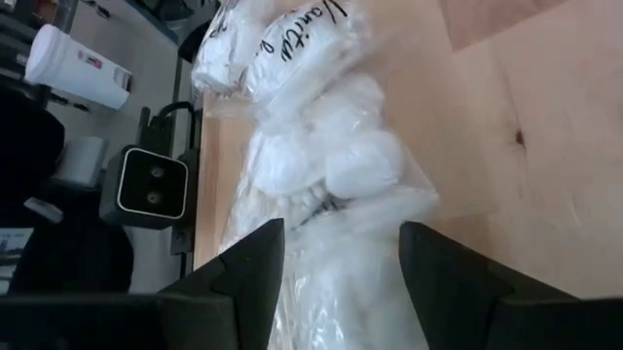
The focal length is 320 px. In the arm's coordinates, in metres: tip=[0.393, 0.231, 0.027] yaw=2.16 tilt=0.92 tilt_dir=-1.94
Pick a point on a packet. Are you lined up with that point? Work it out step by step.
Packet: at (335, 210)
Spot straight below the gripper: (361, 234)
Error right in the image: about -0.010 m
Error up in the image: about 0.010 m
Image right, in the arm's axes = (cos(yaw), sin(yaw)) = (cos(2.16), sin(2.16)) = (-0.556, 0.831)
Image up, in the arm's axes = (-sin(yaw), cos(yaw)) = (-0.831, -0.556)
Move = error right * image right + error up * image up = -0.010 * (-0.556, 0.831) + 0.010 * (-0.831, -0.556) = (-0.003, -0.014) m
Target = tip + move = (0.393, 0.231) + (-0.003, -0.014) = (0.390, 0.217) m
Distance to move = sqrt((-0.003)^2 + (-0.014)^2) = 0.014 m
Lined up (within 0.02 m)? 0.014 < 0.02, so yes
